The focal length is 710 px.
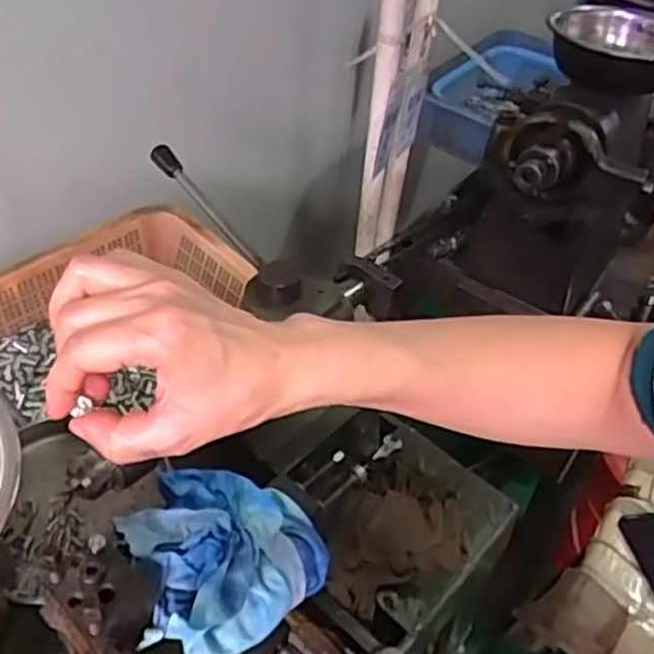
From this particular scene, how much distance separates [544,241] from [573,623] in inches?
16.58

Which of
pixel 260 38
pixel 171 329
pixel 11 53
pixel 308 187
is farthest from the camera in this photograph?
pixel 308 187

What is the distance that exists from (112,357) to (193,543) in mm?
181

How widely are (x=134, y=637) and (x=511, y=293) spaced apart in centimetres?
69.8

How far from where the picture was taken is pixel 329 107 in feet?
4.079

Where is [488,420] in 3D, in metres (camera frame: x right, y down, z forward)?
(0.084, 0.048, 0.386)

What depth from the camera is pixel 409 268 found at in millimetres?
984

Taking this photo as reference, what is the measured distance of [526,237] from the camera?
2.899ft

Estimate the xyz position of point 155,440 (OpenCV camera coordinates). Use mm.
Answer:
(-74, 48, 308)

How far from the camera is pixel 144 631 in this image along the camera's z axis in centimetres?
40.5

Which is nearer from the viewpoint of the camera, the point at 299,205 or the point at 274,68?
the point at 274,68

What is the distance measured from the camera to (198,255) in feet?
2.728

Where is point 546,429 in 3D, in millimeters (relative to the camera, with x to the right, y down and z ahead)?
(118, 54, 396)

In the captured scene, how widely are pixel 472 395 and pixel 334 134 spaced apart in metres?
1.011

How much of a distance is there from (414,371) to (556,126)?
55.5 centimetres

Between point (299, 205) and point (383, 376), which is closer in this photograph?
point (383, 376)

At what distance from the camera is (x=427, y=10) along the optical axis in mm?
776

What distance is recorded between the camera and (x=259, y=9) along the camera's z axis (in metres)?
1.022

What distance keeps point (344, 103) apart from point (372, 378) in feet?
3.272

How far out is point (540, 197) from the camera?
0.857 m

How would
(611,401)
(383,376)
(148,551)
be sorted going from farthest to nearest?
1. (148,551)
2. (611,401)
3. (383,376)

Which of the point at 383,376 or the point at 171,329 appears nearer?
the point at 171,329

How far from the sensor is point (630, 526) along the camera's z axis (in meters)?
0.729
